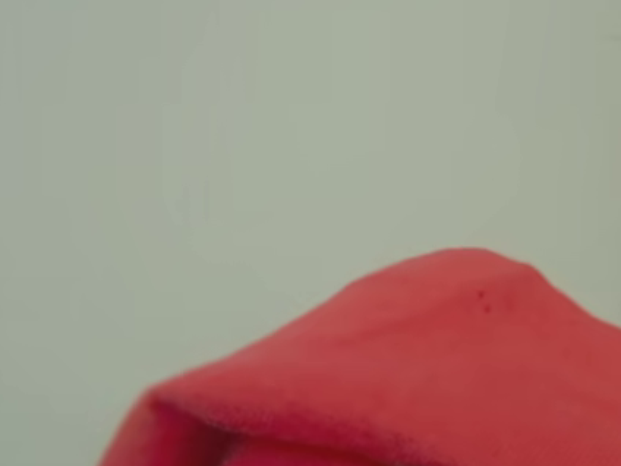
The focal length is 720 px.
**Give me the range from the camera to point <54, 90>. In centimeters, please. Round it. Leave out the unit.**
48

